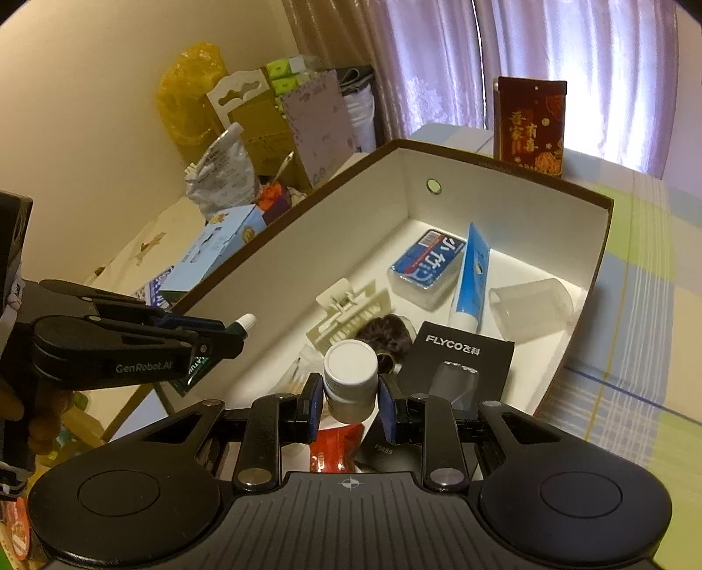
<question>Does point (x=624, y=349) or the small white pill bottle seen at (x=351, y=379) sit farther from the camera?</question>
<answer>point (x=624, y=349)</answer>
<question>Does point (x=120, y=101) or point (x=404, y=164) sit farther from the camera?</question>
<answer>point (x=120, y=101)</answer>
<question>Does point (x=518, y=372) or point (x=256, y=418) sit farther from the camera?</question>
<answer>point (x=518, y=372)</answer>
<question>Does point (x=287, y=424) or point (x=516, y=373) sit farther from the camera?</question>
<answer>point (x=516, y=373)</answer>
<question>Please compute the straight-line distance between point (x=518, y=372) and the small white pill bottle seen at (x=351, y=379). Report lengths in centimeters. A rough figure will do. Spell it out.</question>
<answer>twenty centimetres</answer>
